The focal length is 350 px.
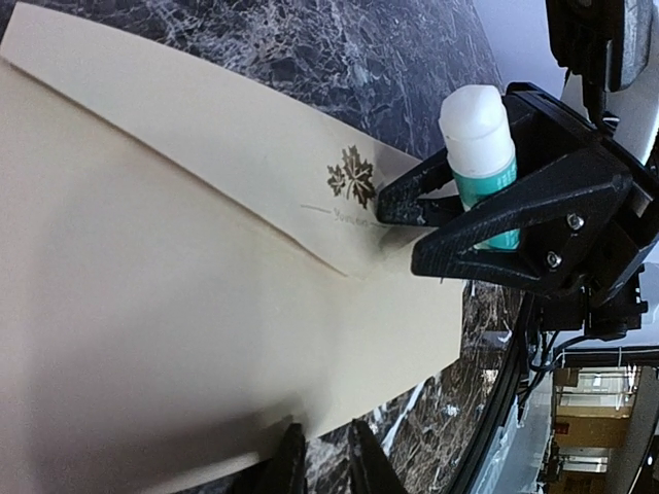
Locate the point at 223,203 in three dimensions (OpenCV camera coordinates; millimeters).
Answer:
(-24, -11, 85)

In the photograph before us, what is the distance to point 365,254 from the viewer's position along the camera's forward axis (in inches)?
4.97

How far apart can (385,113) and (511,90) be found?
0.066 metres

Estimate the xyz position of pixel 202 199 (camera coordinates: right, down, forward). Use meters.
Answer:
(-0.028, -0.012, 0.081)

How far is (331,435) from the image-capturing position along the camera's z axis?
81mm

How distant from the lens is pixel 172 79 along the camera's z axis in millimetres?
76

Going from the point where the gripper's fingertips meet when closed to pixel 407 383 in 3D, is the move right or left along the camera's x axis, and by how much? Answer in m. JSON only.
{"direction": "right", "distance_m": 0.036}

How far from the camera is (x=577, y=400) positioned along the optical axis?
10.961 ft

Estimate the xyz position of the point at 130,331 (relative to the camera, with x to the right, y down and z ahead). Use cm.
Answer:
(-4.0, 1.7, 6.5)

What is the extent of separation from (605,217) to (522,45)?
519mm

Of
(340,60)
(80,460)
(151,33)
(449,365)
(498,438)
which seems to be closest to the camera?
(80,460)

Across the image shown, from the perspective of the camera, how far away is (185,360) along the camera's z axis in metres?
0.074

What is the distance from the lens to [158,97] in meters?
0.073

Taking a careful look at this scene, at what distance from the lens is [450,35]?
0.264 m

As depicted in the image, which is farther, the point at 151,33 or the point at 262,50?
the point at 262,50

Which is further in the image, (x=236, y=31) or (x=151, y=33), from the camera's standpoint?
(x=236, y=31)

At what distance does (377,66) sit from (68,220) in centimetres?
14.9

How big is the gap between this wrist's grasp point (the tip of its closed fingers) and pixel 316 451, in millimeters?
19

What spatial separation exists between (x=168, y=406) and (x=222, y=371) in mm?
16

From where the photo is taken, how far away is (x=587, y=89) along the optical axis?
0.097m

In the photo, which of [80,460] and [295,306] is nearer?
[80,460]

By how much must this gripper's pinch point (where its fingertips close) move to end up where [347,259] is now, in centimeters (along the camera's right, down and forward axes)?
(0.7, -5.0, 2.6)

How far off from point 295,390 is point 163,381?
41mm

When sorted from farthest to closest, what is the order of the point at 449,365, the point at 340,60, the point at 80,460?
the point at 449,365 → the point at 340,60 → the point at 80,460

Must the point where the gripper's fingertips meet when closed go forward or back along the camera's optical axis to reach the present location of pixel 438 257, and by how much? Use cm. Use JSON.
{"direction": "forward", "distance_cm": 1.7}

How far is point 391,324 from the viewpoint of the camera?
0.450 ft

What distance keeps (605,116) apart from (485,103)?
0.250 feet
